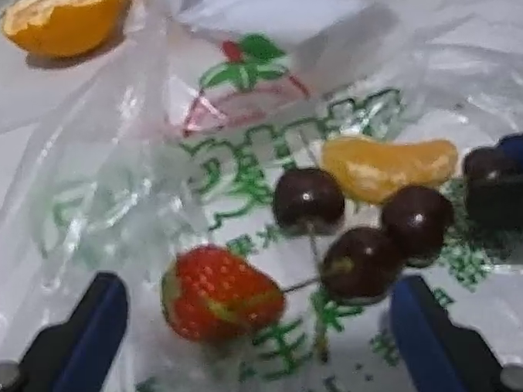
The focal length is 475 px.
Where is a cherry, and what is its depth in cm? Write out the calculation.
Pixel: (358, 263)
Edges: (332, 298), (388, 236)
Apparent span = √((388 − 332)² + (298 − 236)²) = 84 px
True span ≈ 2.8 cm
Distance = focal length × true span / apparent span = 475 × 2.8 / 84 = 15.8 cm
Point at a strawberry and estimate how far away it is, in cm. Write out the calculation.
Pixel: (221, 303)
Edges: (163, 309), (267, 276)
Apparent span = √((267 − 163)² + (309 − 276)²) = 109 px
True span ≈ 3.5 cm
Distance = focal length × true span / apparent span = 475 × 3.5 / 109 = 15.3 cm
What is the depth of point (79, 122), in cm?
15.0
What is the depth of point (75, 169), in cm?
14.9
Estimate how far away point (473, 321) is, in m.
0.15
